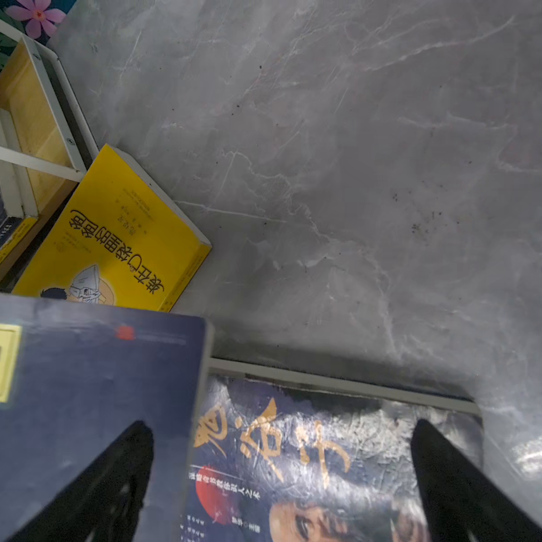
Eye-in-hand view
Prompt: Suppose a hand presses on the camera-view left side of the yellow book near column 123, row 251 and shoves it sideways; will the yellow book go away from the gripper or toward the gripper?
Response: toward the gripper

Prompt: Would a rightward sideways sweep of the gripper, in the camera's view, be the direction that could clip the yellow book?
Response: no

